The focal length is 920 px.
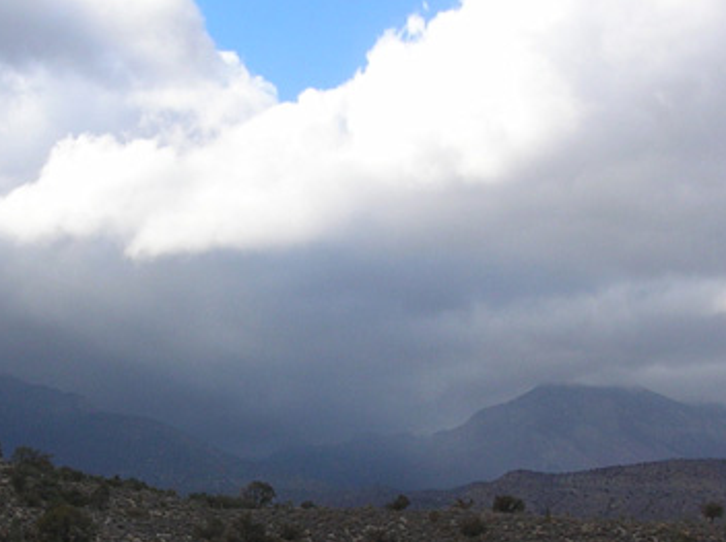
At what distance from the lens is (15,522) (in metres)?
49.5

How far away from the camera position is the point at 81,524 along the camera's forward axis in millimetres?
47414

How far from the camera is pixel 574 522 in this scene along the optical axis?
62836 millimetres

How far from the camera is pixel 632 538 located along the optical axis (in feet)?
185

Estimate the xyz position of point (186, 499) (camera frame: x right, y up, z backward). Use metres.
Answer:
(-14.77, -19.37, -74.05)

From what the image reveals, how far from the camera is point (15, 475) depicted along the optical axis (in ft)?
202

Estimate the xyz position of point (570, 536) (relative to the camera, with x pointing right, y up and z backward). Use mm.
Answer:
(12911, -16856, -56522)

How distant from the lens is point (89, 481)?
70.7 metres

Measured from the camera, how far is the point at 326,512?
218 ft

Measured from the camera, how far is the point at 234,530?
53358mm

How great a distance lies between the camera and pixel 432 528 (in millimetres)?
57349
